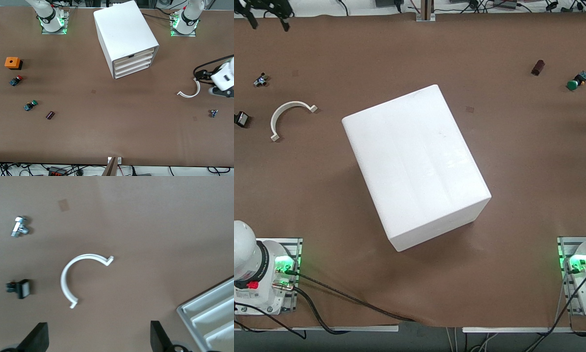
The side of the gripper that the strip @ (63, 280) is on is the left.
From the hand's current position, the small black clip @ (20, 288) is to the left.
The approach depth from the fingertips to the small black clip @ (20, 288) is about 317 mm.
